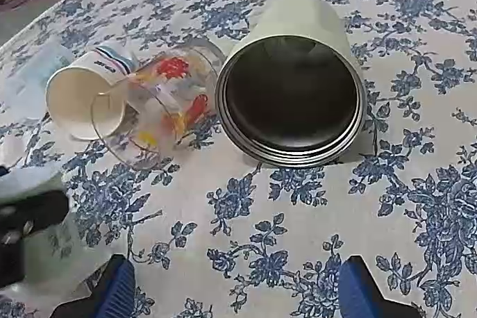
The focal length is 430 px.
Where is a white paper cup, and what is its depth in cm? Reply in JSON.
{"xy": [71, 90], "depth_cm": 33.4}
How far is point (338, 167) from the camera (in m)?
0.27
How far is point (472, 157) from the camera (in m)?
0.25
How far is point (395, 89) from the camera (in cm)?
31.8
